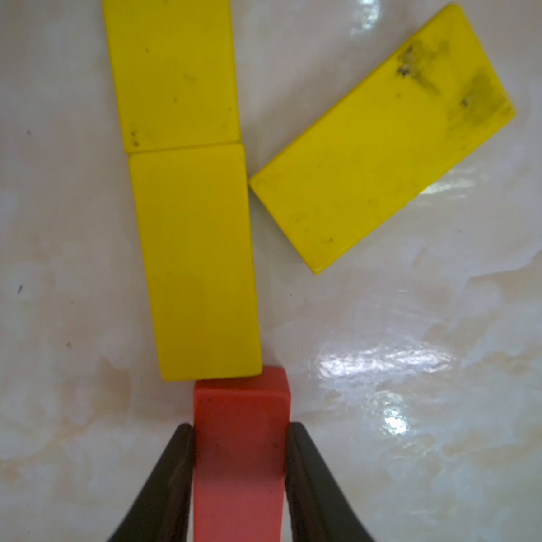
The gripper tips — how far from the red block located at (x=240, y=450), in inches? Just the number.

0.2

